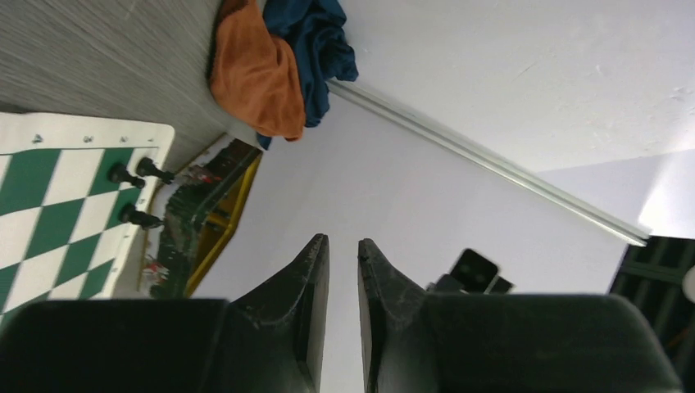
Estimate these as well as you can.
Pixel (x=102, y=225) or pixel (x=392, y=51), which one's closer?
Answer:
pixel (x=102, y=225)
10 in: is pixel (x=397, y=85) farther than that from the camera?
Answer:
yes
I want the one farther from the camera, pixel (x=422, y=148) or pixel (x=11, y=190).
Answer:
pixel (x=422, y=148)
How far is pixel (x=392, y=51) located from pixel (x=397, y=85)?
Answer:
5.0 in
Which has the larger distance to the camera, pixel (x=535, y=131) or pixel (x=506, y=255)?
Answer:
pixel (x=506, y=255)
